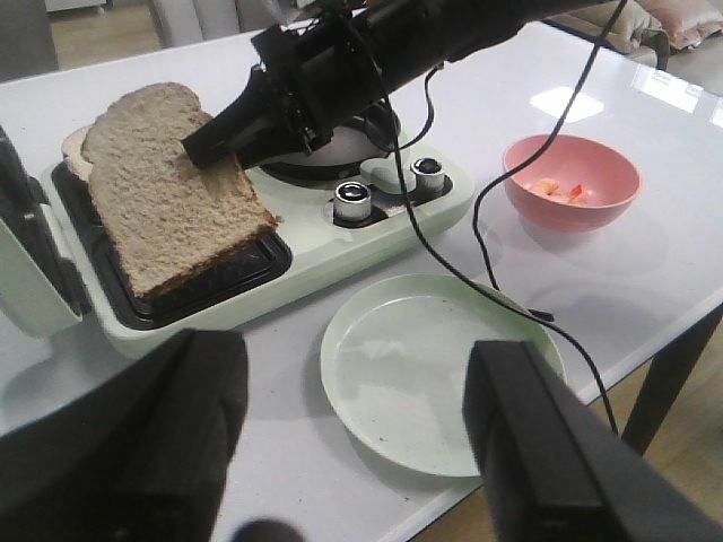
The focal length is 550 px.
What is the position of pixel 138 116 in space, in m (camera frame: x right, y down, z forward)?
(-0.161, -0.093, 0.401)

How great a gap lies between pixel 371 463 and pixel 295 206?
0.754 ft

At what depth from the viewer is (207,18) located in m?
1.325

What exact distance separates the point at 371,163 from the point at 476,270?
14.6cm

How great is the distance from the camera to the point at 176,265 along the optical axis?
1.219ft

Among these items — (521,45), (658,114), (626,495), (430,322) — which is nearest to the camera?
(626,495)

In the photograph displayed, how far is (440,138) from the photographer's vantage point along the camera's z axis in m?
0.716

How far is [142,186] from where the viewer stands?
0.387 m

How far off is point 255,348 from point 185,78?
51.6 cm

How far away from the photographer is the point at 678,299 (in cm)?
51.3

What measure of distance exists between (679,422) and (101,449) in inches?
59.91

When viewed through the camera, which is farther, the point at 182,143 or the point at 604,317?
the point at 604,317

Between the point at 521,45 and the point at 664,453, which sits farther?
the point at 664,453

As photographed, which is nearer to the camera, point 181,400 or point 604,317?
point 181,400

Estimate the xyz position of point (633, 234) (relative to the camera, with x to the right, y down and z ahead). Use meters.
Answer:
(0.282, -0.012, 0.581)

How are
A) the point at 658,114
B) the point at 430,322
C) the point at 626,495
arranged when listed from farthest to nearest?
the point at 658,114 → the point at 430,322 → the point at 626,495

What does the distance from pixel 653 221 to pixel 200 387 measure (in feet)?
1.995

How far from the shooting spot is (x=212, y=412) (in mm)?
89

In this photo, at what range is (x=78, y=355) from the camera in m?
0.442

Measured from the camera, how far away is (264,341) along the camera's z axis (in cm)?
45.7

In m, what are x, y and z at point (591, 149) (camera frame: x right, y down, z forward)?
(0.248, -0.104, 0.604)

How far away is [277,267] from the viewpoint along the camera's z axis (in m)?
0.439

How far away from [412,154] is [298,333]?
0.226 metres
